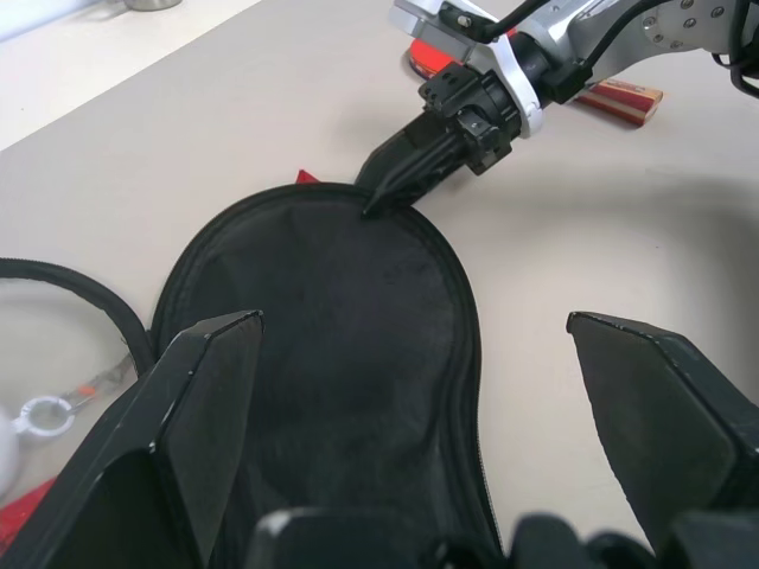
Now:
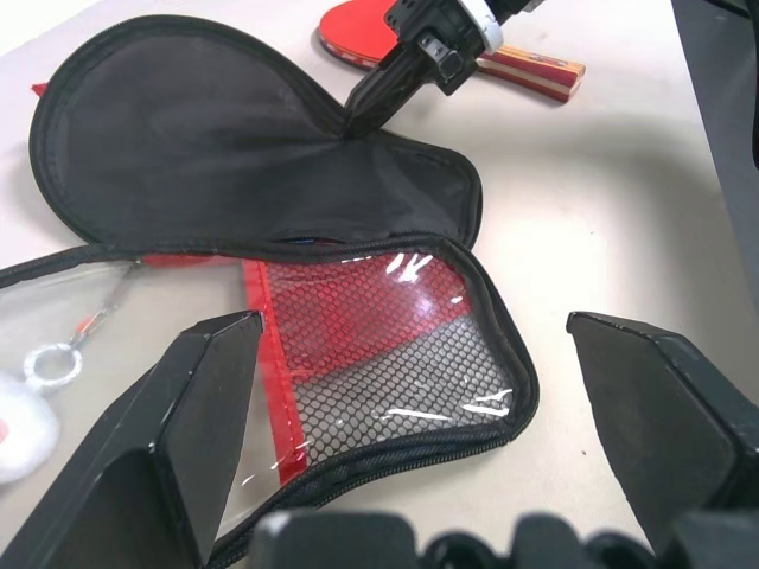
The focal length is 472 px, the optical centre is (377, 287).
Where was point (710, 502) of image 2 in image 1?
on the gripper
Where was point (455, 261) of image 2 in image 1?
moved
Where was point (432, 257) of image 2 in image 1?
moved
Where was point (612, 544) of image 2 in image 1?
on the gripper
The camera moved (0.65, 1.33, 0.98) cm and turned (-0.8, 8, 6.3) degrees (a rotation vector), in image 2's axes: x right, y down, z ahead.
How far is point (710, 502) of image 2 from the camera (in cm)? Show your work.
Same point in image 1: it moves with the camera, so can't triangulate
Depth by eye ≈ 6.2 cm
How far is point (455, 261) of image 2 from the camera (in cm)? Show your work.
Same point in image 1: it moved, so can't triangulate
Depth by eye ≈ 23.5 cm
